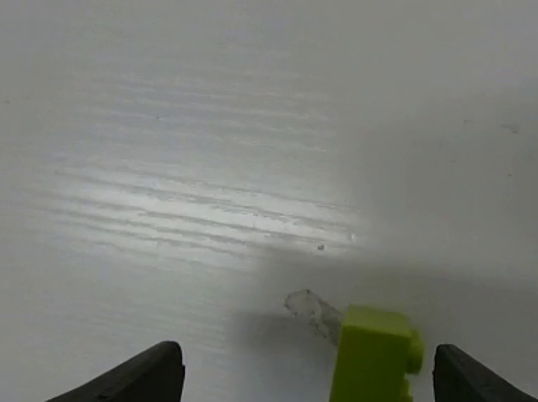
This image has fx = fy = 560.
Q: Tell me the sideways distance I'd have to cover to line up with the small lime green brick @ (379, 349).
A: Right: 2.0 cm
